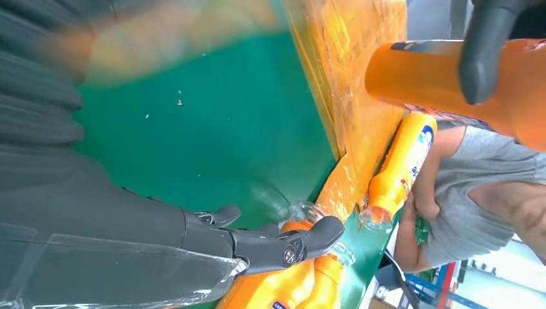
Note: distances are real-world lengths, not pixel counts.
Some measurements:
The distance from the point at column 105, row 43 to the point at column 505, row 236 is 93.6 cm.
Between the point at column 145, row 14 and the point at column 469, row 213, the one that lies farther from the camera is the point at column 469, row 213.
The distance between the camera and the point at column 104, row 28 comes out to 19.3 cm.
